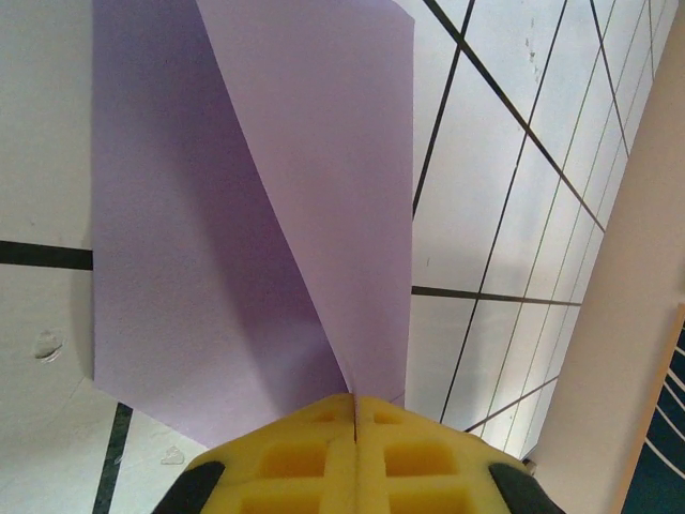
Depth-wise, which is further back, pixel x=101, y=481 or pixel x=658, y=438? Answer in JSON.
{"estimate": "pixel x=658, y=438"}

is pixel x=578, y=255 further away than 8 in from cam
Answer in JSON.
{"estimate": true}

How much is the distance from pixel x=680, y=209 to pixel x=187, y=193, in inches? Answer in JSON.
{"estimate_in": 26.2}

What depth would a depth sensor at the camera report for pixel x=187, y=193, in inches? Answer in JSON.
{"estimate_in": 3.6}

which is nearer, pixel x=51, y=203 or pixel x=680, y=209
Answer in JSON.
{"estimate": "pixel x=51, y=203"}

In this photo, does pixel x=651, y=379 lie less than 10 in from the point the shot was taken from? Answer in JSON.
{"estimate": false}

